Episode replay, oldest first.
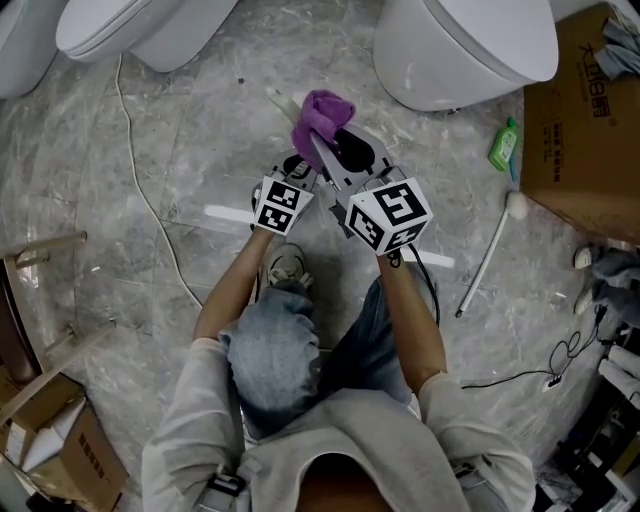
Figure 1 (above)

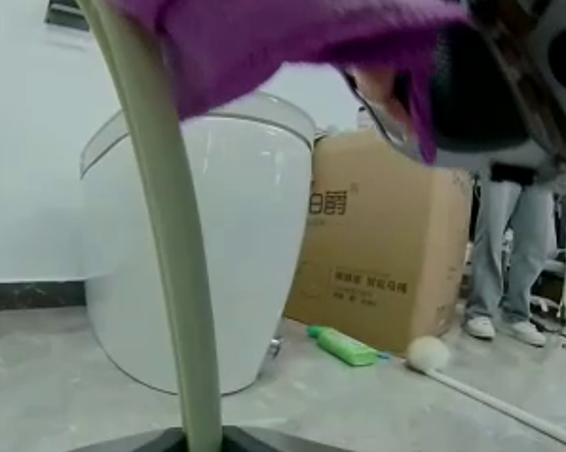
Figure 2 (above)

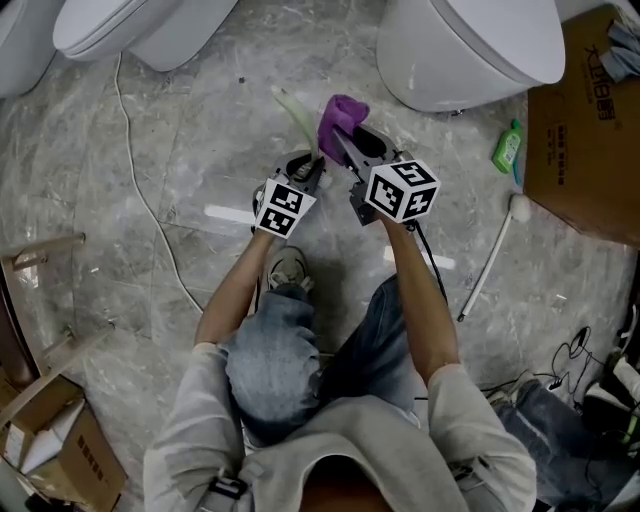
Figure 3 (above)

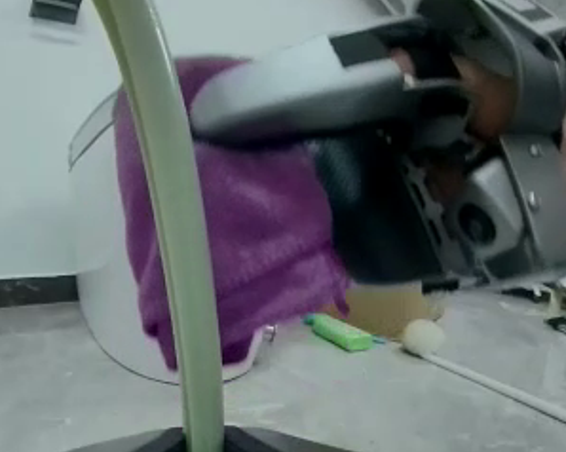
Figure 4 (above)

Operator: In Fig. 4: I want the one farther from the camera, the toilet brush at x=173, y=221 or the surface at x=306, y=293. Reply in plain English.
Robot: The surface at x=306, y=293 is further.
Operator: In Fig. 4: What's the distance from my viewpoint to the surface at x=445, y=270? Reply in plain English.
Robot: Looks like 145 millimetres.
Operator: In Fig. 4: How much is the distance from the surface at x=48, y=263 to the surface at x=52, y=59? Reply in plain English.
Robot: About 697 millimetres apart.
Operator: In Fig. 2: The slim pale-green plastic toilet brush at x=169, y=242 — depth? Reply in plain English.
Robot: The slim pale-green plastic toilet brush at x=169, y=242 sits about 80 millimetres away.
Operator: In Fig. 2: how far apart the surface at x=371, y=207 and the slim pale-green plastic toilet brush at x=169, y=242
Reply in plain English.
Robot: It comes to 852 millimetres.
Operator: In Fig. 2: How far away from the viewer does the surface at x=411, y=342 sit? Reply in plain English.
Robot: That's 753 millimetres.
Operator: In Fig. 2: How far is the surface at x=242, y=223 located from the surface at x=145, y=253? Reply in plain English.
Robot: Roughly 154 millimetres in a straight line.
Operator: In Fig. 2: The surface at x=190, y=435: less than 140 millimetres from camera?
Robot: yes
